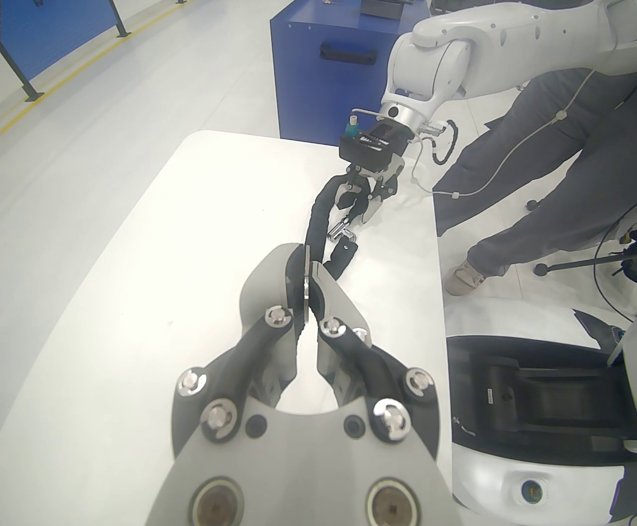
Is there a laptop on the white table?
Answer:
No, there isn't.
is the blue cabinet located at 323,74 more distant from the lens than the spot at pixel 300,108
Answer yes or no.
Answer:
no
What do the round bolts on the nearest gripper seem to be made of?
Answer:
Shiny metal
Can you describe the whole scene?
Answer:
A grey gripper with two jaws reaches over a white table, while a white robot arm with a dark hand reaches in from the upper right. A blue cabinet stands behind the table, and a person in dark trousers is partly visible on the right. The floor is pale, with a yellow line near the upper left.
